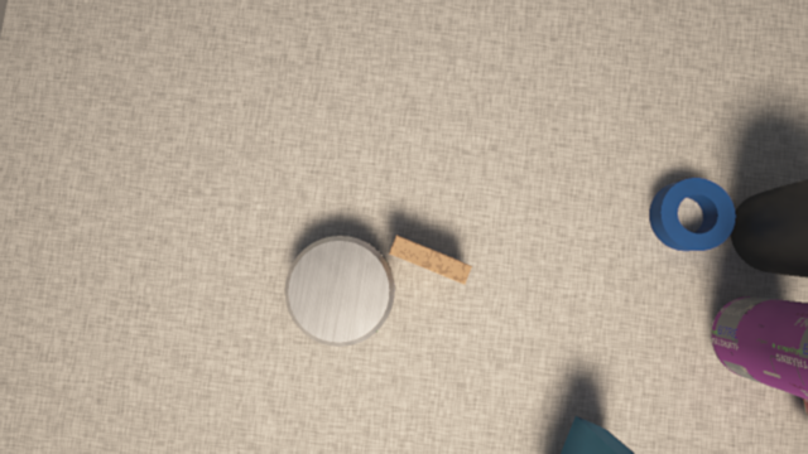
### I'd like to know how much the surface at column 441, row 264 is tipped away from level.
around 0°

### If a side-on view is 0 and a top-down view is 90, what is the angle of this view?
around 86°

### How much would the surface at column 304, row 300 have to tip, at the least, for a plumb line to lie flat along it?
around 90°

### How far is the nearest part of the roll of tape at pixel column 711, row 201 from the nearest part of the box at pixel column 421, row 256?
around 6 inches

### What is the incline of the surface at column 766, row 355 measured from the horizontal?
around 90°

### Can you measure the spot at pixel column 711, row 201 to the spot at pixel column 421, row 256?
around 9 inches

